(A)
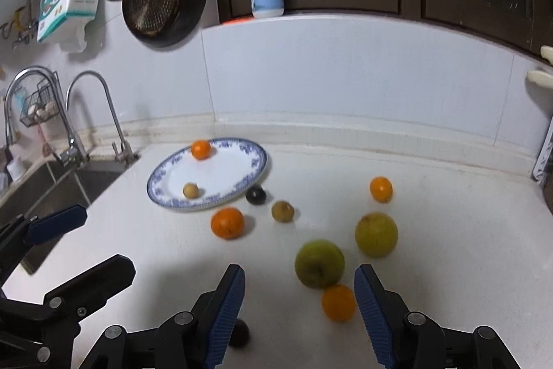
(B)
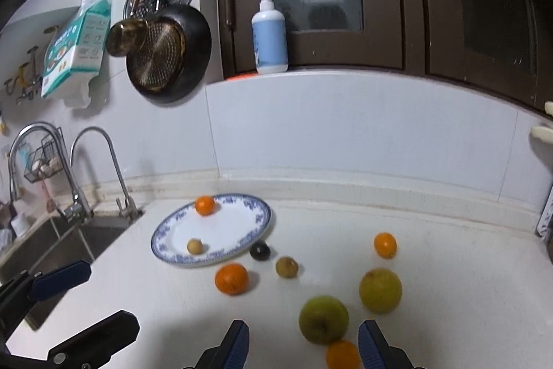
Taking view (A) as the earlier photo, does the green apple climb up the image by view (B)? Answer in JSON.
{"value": "no"}
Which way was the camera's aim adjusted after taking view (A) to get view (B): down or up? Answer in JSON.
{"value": "up"}
